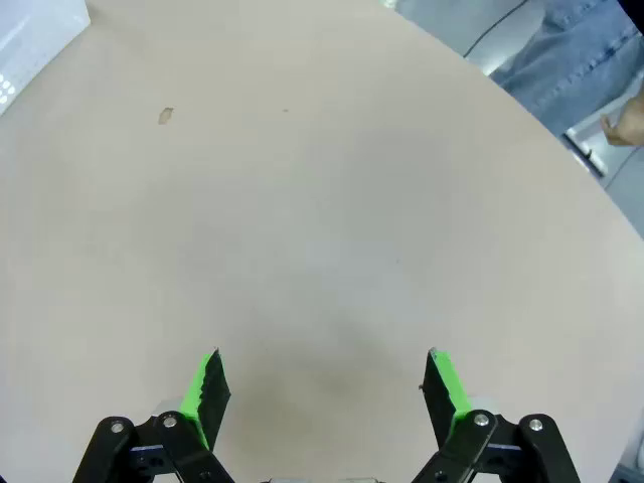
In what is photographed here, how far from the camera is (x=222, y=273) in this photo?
24.6cm

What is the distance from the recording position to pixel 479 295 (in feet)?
0.894

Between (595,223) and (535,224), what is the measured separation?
0.093 metres

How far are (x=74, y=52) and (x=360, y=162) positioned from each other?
0.298 meters

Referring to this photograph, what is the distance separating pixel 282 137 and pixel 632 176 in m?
1.763

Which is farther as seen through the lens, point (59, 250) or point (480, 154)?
point (480, 154)

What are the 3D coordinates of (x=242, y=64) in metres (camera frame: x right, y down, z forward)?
(-0.069, -0.161, 0.276)

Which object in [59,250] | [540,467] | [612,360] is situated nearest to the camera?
[540,467]

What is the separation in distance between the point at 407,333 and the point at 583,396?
0.209 metres

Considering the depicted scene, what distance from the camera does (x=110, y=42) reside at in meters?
0.263

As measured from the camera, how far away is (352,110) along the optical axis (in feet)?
0.929

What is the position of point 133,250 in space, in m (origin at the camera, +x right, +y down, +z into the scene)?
(-0.137, -0.004, 0.239)

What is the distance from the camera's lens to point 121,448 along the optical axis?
76 millimetres

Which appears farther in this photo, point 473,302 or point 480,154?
point 480,154

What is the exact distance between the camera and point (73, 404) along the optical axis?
212 mm

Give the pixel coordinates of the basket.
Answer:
[30, 41]

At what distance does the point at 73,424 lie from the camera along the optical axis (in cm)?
20.9

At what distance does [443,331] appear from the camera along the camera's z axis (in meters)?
0.263
